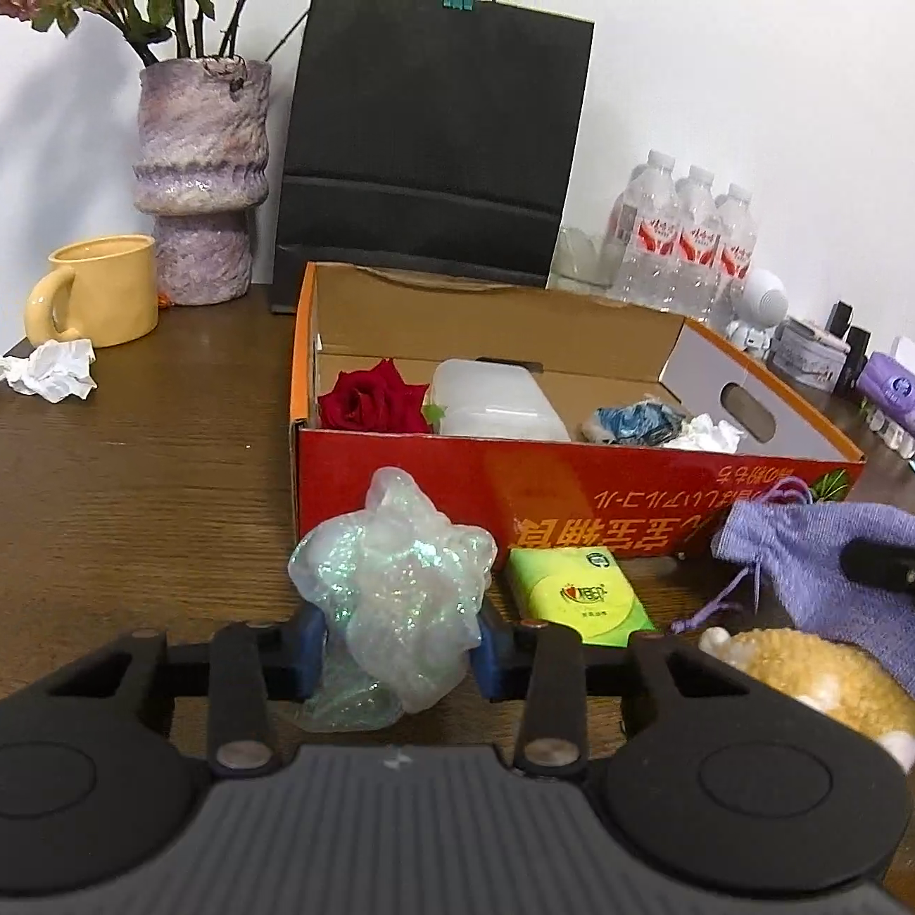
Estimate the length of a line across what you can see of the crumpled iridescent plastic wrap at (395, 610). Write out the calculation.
Actual span ≈ 6.8 cm
Edges: (387, 467), (401, 713)
Apparent span = sqrt((401 - 387)^2 + (713 - 467)^2) = 246 px
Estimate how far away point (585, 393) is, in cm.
40.2
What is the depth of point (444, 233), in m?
0.443
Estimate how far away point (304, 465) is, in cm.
17.8
